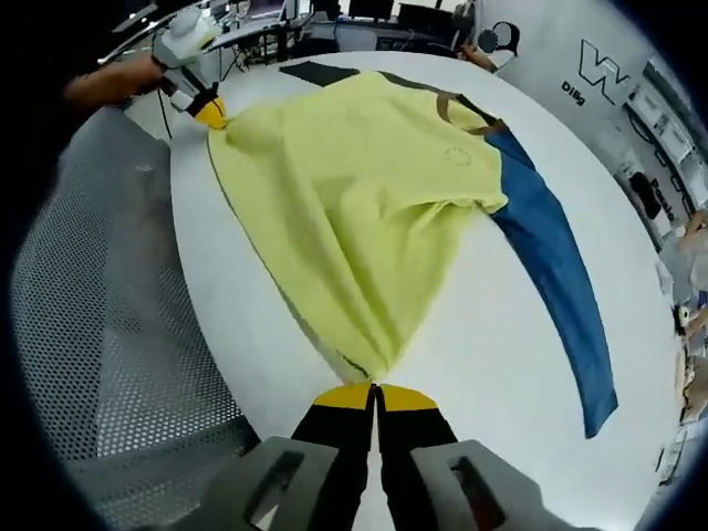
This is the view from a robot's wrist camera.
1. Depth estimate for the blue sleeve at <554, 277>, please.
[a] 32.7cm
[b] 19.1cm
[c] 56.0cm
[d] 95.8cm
b
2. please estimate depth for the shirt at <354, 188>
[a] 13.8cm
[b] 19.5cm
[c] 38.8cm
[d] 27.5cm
b
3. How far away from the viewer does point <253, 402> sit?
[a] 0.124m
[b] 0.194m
a
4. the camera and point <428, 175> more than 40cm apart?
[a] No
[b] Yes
a
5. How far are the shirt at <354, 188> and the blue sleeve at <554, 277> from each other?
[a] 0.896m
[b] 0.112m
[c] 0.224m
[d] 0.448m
c
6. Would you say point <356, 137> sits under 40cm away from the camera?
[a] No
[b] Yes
b
